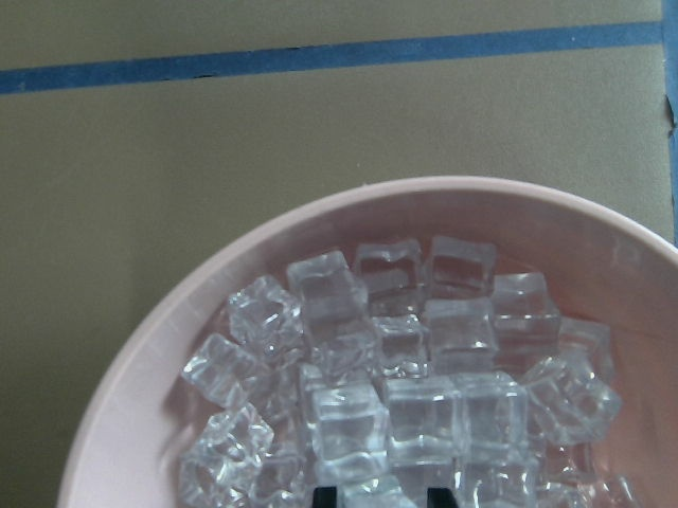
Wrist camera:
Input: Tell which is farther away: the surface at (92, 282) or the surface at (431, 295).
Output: I'd go with the surface at (92, 282).
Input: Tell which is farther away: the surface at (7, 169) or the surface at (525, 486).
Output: I'd go with the surface at (7, 169).
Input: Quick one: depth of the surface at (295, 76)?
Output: Roughly 21.5 centimetres from the viewpoint.
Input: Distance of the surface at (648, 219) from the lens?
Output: It's 22.6 centimetres away.
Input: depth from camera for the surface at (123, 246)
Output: Close to 21.5 centimetres.
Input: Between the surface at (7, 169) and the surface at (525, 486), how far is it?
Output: ~24.2 centimetres
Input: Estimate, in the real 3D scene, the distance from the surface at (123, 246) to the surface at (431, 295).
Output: Best guess: 13.5 centimetres.
